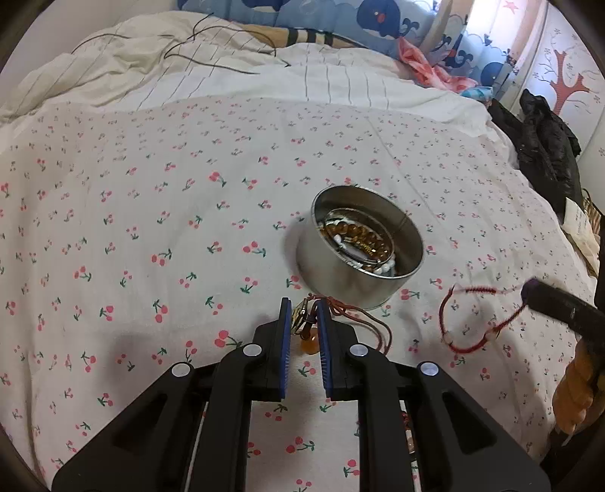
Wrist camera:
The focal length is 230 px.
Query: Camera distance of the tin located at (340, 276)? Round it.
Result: That's 15 centimetres.
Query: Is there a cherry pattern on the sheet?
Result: Yes, there is.
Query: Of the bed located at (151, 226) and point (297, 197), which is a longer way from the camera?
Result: Point (297, 197) is further away.
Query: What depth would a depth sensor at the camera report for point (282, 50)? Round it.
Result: Roughly 58 centimetres.
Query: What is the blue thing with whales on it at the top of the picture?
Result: It looks like a curtain.
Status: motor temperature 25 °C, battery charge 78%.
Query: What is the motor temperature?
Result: The motor temperature is 25 °C.
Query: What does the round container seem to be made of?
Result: It seems to be made of shiny, silver-coloured metal.
